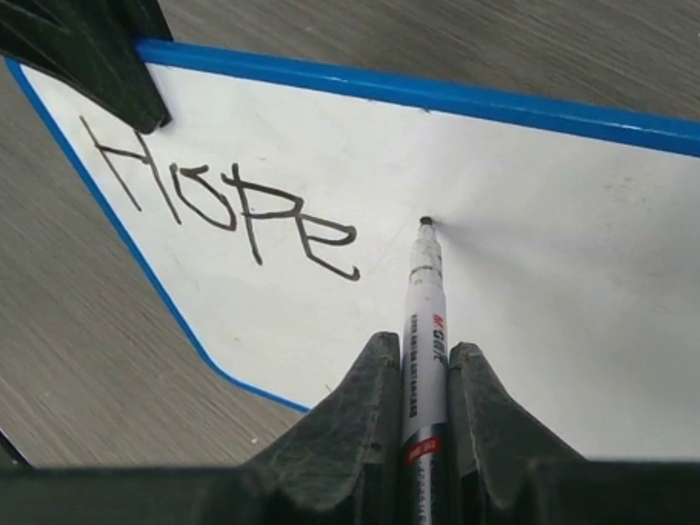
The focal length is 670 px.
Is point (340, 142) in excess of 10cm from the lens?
Yes

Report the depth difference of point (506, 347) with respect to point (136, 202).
-6.0cm

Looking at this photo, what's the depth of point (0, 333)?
50.2cm

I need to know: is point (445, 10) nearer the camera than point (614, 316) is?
No

